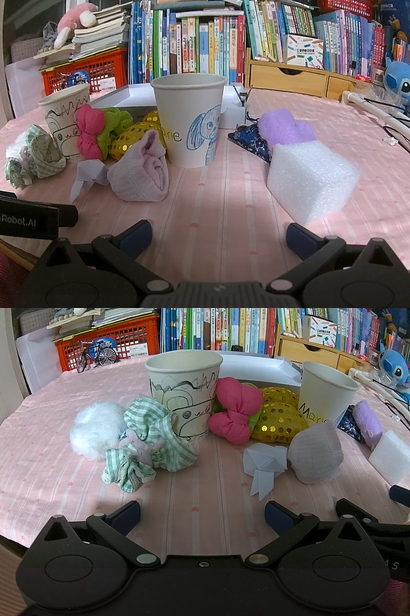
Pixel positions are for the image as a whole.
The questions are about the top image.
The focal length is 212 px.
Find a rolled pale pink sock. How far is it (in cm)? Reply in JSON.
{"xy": [142, 170], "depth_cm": 15.1}
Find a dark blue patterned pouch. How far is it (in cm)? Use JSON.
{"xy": [251, 140], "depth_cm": 24.3}
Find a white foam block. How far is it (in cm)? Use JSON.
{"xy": [309, 176], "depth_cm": 13.8}
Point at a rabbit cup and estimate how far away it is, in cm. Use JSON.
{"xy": [190, 120], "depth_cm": 18.7}
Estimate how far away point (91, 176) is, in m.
0.166
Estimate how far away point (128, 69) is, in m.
0.556
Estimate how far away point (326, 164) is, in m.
0.149
